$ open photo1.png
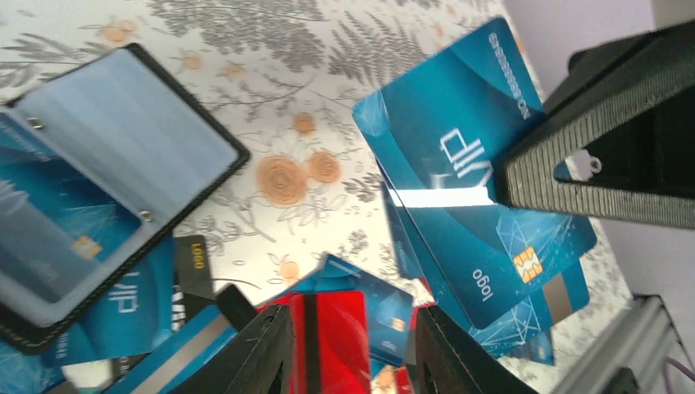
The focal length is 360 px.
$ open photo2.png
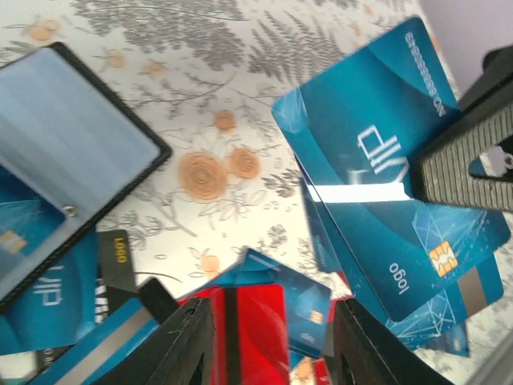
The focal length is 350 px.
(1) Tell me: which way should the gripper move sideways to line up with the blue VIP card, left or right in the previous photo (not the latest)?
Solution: Right.
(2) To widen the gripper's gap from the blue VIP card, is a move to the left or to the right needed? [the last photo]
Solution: Left.
